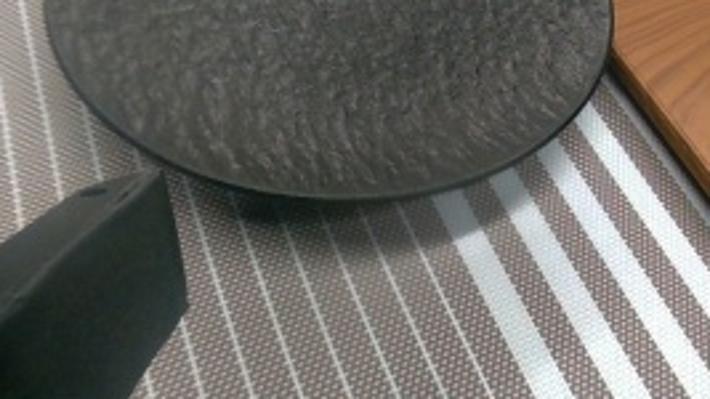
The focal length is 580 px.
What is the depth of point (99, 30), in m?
0.20
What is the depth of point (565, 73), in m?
0.21
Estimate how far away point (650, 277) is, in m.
0.19
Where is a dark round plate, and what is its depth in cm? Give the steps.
Position in the image: (328, 62)
Edge pixels: (59, 61), (602, 61)
Span in pixels = 602 - 59 = 543 px
True span: about 18.2 cm
Distance from the camera = focal length * true span / span in pixels = 580 * 18.2 / 543 = 19.4 cm
